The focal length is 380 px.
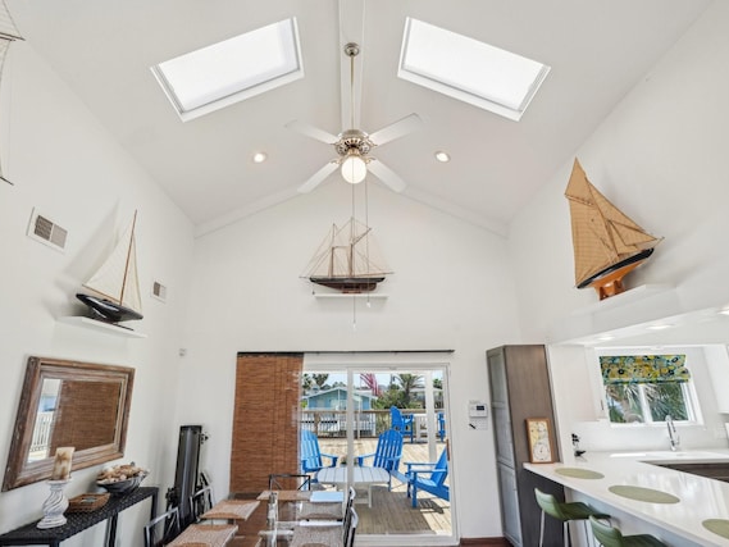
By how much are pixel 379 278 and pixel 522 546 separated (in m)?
3.15

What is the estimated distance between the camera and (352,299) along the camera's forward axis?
502cm

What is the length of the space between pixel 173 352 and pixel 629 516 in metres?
4.73

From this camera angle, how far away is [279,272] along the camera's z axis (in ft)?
16.7

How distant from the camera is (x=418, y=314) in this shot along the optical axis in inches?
197

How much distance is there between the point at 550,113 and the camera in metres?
3.43

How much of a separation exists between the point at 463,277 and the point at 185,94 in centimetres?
381

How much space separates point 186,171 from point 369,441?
3.80 m

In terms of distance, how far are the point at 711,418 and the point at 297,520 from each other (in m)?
4.67

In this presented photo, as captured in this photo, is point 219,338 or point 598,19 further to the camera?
point 219,338

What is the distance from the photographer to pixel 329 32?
10.4 ft

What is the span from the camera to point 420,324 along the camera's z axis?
16.3ft

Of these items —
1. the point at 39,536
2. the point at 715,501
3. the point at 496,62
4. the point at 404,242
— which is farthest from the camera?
the point at 404,242

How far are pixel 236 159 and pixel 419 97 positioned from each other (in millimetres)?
2057

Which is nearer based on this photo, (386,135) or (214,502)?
(386,135)

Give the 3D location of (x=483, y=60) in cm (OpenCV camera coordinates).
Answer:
(103, -185, 339)

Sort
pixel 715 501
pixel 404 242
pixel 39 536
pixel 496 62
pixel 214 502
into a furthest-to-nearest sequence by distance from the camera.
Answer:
pixel 404 242, pixel 214 502, pixel 496 62, pixel 715 501, pixel 39 536

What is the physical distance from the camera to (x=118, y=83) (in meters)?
2.89

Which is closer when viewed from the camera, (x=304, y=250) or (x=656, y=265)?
(x=656, y=265)

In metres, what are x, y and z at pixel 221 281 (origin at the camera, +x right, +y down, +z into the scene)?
(-1.91, 0.10, 5.03)

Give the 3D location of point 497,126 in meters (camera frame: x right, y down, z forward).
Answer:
(1.27, -1.41, 3.74)

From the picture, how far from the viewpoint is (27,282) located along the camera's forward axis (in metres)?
2.38

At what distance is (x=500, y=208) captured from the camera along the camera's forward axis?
16.4 feet
